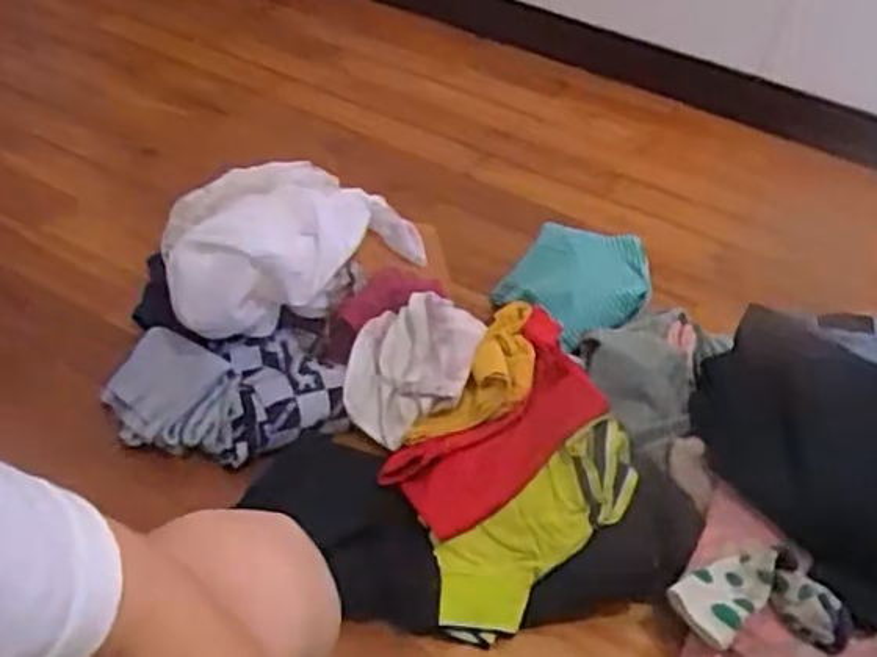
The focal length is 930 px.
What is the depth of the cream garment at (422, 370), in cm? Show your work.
Edges: (451, 301), (364, 433)
Real size ~ 18.9 cm
Apparent size = sqrt((451 - 364)**2 + (433 - 301)**2) = 158 px
Distance = focal length * real size / apparent size = 930 * 18.9 / 158 = 111.2 cm
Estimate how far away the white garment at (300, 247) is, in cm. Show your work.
Edges: (180, 323), (412, 222)
Real size ~ 31.2 cm
Apparent size = sqrt((412 - 180)**2 + (323 - 222)**2) = 253 px
Distance = focal length * real size / apparent size = 930 * 31.2 / 253 = 114.7 cm
